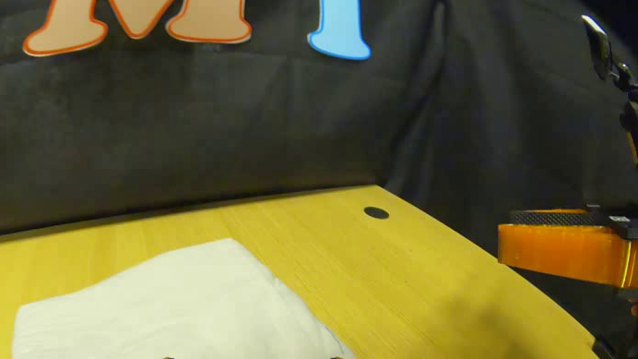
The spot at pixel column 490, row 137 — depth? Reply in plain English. 0.71m or so.
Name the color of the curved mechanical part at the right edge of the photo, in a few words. Orange and black
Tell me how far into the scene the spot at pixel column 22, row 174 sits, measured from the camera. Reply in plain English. Close to 0.26m.
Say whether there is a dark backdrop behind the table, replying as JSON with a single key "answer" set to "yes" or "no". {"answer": "yes"}
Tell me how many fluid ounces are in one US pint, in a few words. 16 US fluid ounces
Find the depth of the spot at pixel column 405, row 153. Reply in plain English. It's 0.78m away.
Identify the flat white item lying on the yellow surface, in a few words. A white cloth
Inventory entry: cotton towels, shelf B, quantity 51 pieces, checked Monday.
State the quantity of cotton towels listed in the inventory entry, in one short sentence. The entry lists 51 pieces.
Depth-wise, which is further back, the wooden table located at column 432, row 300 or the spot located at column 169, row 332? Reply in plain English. The farther one is the wooden table.
